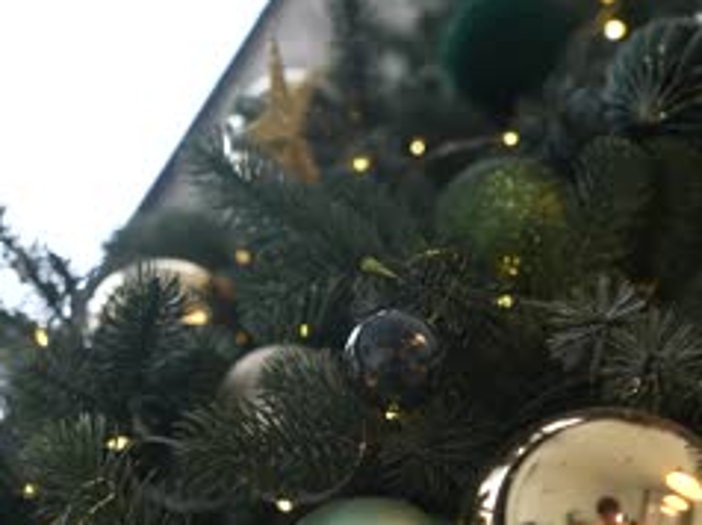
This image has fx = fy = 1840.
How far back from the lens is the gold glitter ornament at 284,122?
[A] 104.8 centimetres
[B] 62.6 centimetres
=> [A]
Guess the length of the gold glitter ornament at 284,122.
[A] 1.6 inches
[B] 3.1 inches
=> [B]
